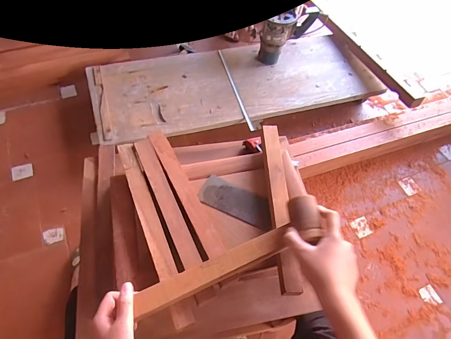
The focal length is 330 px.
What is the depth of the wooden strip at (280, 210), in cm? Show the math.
Endpoints: (271, 125), (292, 295)
Real size ≈ 32.2 cm
Size in the image = sqrt((292 - 271)^2 + (295 - 125)^2) = 171 px
Depth = focal length * real size / size in the image = 330 * 32.2 / 171 = 62.1 cm
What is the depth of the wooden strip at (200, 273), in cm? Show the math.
Endpoints: (133, 308), (281, 239)
Real size ≈ 25.1 cm
Size in the image = sqrt((281 - 133)^2 + (308 - 239)^2) = 163 px
Depth = focal length * real size / size in the image = 330 * 25.1 / 163 = 50.8 cm
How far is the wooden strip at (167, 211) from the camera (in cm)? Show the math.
Endpoints: (141, 139), (193, 266)
Real size ≈ 24.5 cm
Size in the image = sqrt((193 - 141)^2 + (266 - 139)^2) = 137 px
Depth = focal length * real size / size in the image = 330 * 24.5 / 137 = 59.0 cm
